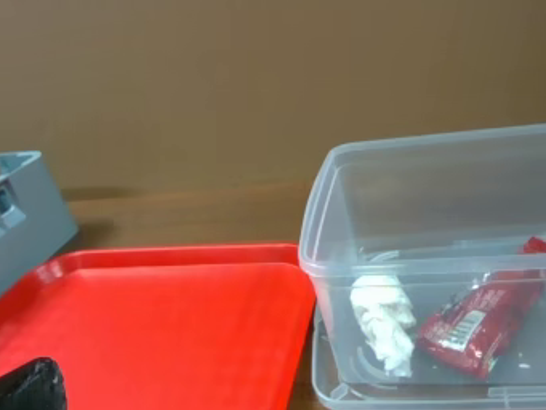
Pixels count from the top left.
What's the depth to the surface at (191, 289)? Reply in plain English. -> The camera sees the surface at (191, 289) at a depth of 18.4 inches.
What's the depth to the surface at (128, 122)? Reply in plain English. -> The camera sees the surface at (128, 122) at a depth of 25.7 inches.
What's the depth to the surface at (79, 239)? Reply in plain English. -> The camera sees the surface at (79, 239) at a depth of 24.3 inches.
What's the depth to the surface at (173, 87)? Reply in plain English. -> The camera sees the surface at (173, 87) at a depth of 24.4 inches.
What's the depth to the surface at (162, 21)? Reply in plain English. -> The camera sees the surface at (162, 21) at a depth of 23.1 inches.
What's the depth to the surface at (124, 314)? Reply in plain English. -> The camera sees the surface at (124, 314) at a depth of 17.9 inches.
Can you tell how far the surface at (196, 141) is from the camera? Reply in plain English. -> In this image, the depth of the surface at (196, 141) is roughly 25.5 inches.
